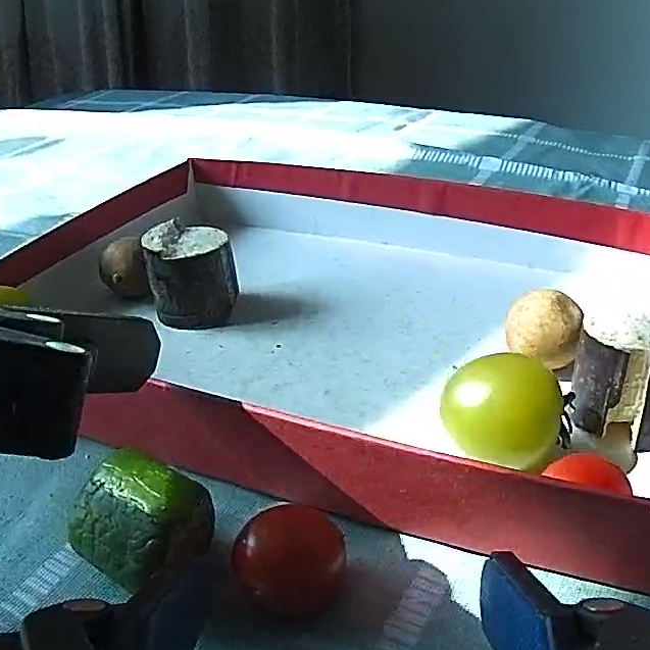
If a scanner bar swept this photo starting at its right side, which would it pass over later, the red tomato @ (x=291, y=558) or the green bumpy chunk?
=> the green bumpy chunk
Sliding the camera sideways to get the green bumpy chunk out of the shot quickest, which way should it move, right or left?
=> right
